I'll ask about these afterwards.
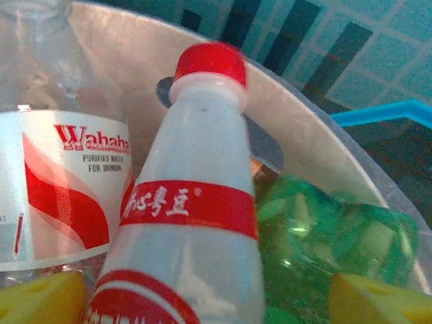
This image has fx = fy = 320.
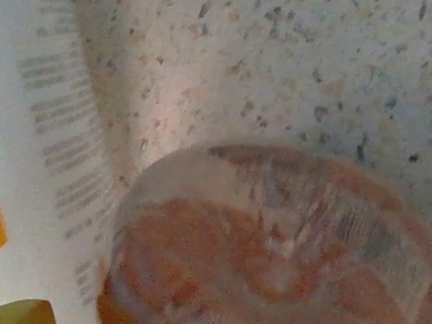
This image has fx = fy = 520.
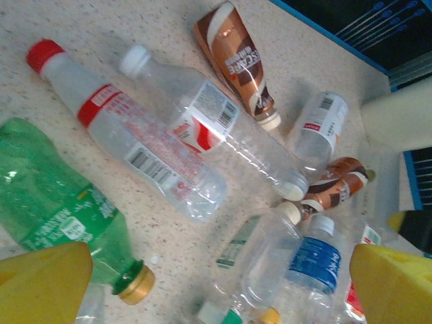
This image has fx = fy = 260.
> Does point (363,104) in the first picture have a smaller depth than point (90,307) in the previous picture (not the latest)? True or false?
False.
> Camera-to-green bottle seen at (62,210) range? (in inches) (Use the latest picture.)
6.6 inches.
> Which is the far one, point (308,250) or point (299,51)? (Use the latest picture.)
Point (299,51).
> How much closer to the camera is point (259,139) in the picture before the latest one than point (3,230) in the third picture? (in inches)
2.7 inches.
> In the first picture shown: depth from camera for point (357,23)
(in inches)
9.6 inches.
